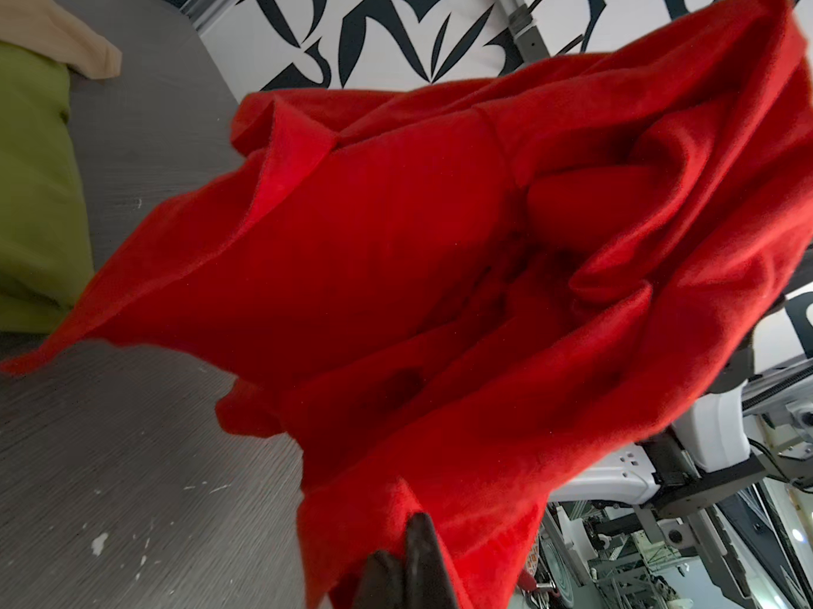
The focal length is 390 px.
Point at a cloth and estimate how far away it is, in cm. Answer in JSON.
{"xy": [477, 272], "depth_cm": 17.1}
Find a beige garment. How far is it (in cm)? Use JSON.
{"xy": [0, 9], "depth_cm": 27.8}
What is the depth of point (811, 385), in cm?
66.1
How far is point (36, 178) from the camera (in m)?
0.24
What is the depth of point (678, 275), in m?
0.14
